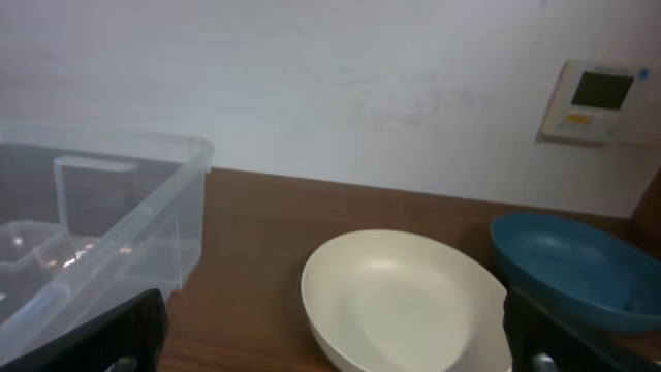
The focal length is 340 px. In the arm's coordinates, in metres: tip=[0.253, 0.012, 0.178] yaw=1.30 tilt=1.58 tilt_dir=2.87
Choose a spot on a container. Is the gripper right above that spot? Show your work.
Container: pixel (101, 189)
Going straight down, the gripper lands: below the image
Offset right in the image ≈ -0.253 m
Offset up in the image ≈ 0.276 m
Image right, in the arm's axes = (cos(yaw), sin(yaw)) = (cos(1.30), sin(1.30)) = (0.267, 0.964)
Image up, in the arm's axes = (-sin(yaw), cos(yaw)) = (-0.964, 0.267)
Move = offset right × image right + offset up × image up = -0.253 × (0.267, 0.964) + 0.276 × (-0.964, 0.267) = (-0.334, -0.170) m
Goal = tip + move = (0.253, 0.012) + (-0.334, -0.170) = (-0.081, -0.158) m
Length of the move = √((-0.334)² + (-0.170)²) = 0.375 m
Lined up (within 0.02 m)? 0.375 ≥ 0.02, so no
